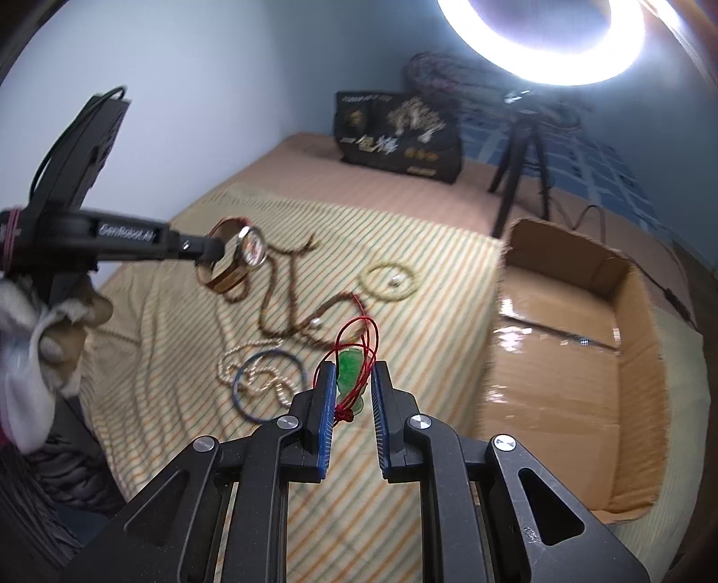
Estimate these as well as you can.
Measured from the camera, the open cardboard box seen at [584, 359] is 18.7 centimeters away.
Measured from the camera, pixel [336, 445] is 18.5 centimeters away.
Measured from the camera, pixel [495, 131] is 65.9 centimeters away.
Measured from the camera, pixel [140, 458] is 17.5 centimeters away.
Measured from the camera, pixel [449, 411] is 19.0 centimeters away.
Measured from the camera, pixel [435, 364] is 21.7 centimeters away.
